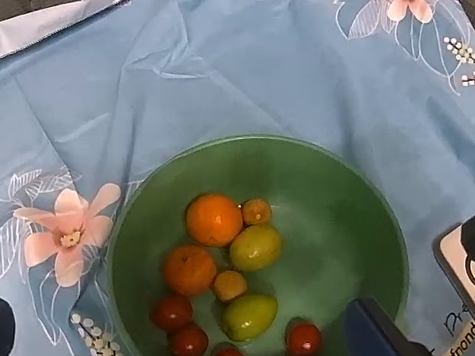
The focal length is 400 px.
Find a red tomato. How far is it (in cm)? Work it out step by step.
Pixel: (187, 344)
Opposite edges: (171, 353), (206, 333)
Span in pixels = √((206 − 171)² + (353 − 333)²) = 40 px
Actual span ≈ 3.0 cm
Depth = focal length × actual span / span in pixels = 400 × 3.0 / 40 = 30.0 cm
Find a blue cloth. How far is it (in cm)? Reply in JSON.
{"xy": [312, 24], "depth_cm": 51.1}
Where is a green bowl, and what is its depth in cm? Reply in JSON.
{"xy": [341, 234], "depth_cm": 31.6}
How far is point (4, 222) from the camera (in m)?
0.335
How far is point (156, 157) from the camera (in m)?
0.397
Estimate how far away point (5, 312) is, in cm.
10.0
